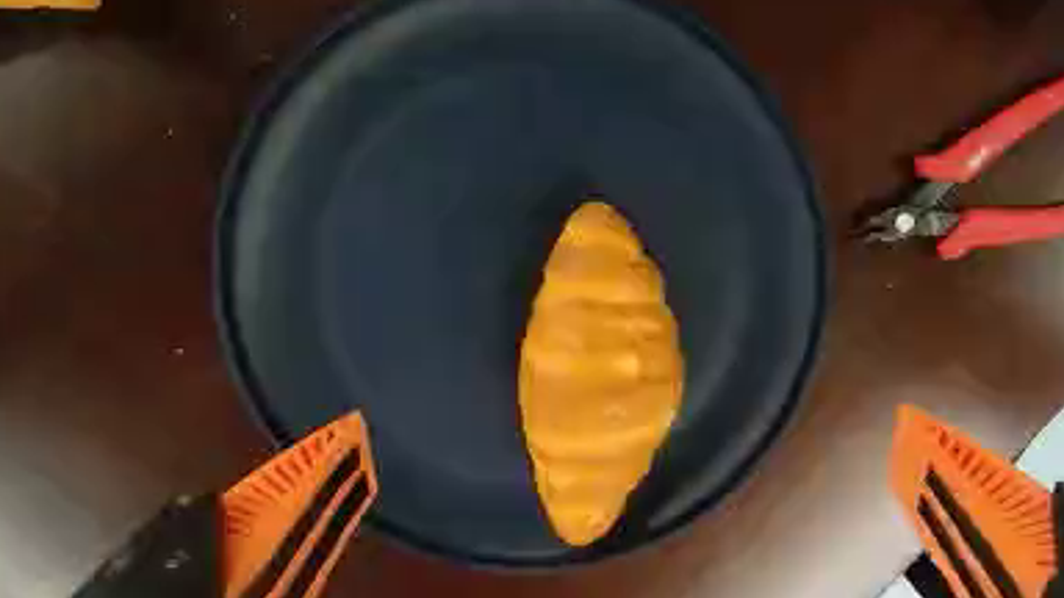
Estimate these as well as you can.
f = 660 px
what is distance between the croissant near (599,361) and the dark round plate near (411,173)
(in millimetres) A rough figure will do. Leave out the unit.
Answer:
120
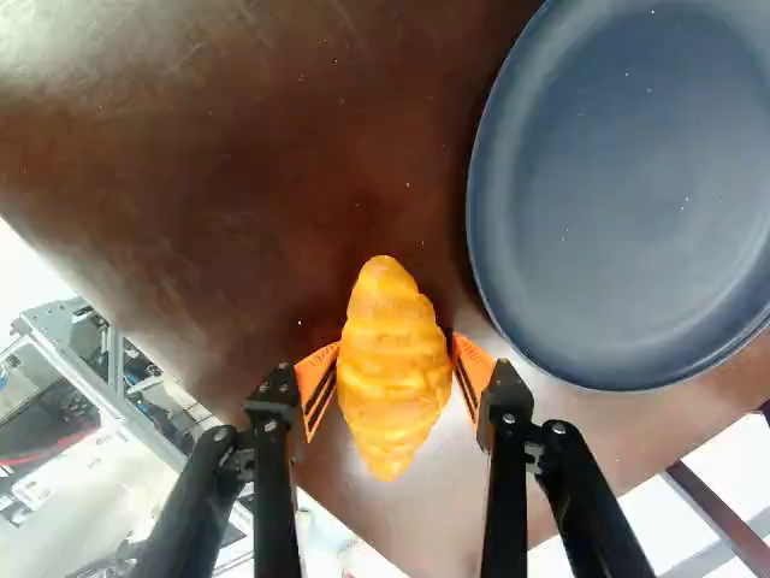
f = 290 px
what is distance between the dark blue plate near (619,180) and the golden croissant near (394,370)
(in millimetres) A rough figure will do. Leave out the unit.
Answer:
177
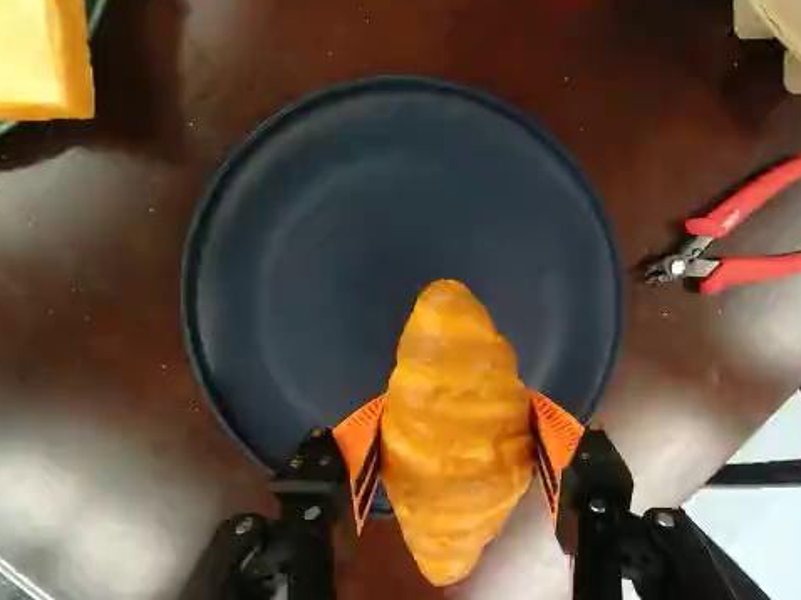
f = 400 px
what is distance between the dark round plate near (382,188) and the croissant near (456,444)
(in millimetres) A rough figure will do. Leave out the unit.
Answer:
165
